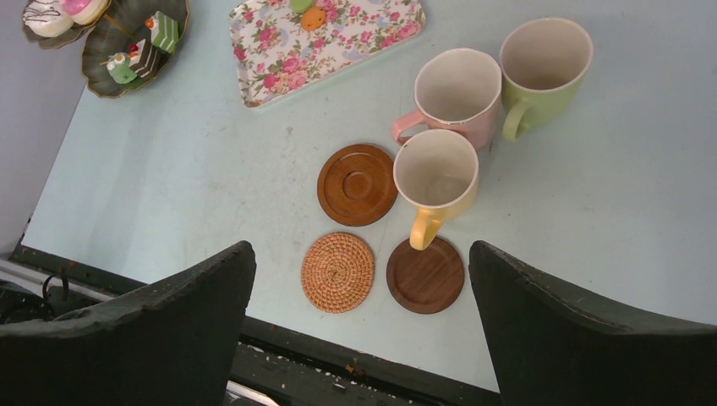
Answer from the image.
Which direction in the picture, right or left, would the pink mug at pixel <457, 90> travel if it were pushed directly away from the gripper?
A. left B. right
B
If you stuck a marker halfway between the yellow mug at pixel <436, 158> and the green mug at pixel <546, 50>, which side of the marker would the green mug at pixel <546, 50> be on, left or right?
A. left B. right
B
Sorting the yellow mug at pixel <436, 158> and the green mug at pixel <546, 50> by pixel x in ascending order, which comes first, the yellow mug at pixel <436, 158> or the green mug at pixel <546, 50>?
A. the yellow mug B. the green mug
A
Which of right or left would make the claim 'the pink mug at pixel <457, 90> isn't on the gripper's ___' a lie, judging by the camera view?
A. right B. left
A
